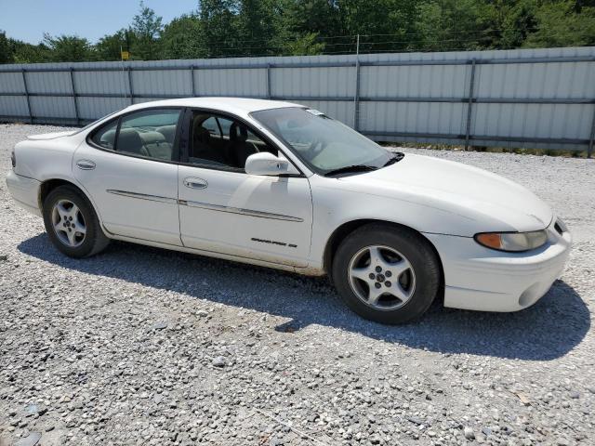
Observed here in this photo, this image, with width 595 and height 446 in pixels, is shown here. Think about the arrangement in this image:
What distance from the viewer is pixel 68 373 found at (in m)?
2.94

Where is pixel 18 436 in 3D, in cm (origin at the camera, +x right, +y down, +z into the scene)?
(-139, 106, 245)

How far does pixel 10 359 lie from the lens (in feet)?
10.2

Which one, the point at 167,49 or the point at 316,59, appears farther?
the point at 167,49

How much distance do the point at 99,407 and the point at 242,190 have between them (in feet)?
5.78

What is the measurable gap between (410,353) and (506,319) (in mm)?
912

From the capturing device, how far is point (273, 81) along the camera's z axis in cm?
1445

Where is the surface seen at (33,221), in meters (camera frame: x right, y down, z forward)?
(-3.24, -0.02, 6.04)

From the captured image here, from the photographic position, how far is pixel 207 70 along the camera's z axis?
15.5 meters

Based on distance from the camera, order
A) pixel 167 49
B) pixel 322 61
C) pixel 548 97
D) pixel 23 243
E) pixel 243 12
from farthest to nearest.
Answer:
pixel 167 49 → pixel 243 12 → pixel 322 61 → pixel 548 97 → pixel 23 243

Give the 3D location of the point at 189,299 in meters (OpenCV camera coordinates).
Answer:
(-0.86, 0.61, 3.92)

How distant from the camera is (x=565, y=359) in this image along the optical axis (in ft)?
9.98

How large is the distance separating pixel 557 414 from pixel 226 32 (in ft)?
114

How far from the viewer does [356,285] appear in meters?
3.50

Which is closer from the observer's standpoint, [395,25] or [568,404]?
[568,404]

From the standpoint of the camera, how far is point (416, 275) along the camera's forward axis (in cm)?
324

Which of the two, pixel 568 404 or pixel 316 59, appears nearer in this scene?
pixel 568 404

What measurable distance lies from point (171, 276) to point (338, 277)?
64.5 inches

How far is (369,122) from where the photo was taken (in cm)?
1346

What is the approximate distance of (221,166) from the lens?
3.88 m

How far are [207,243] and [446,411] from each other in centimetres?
222

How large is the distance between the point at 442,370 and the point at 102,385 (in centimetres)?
199

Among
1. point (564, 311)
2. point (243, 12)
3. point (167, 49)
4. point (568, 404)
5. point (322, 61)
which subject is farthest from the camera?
point (167, 49)
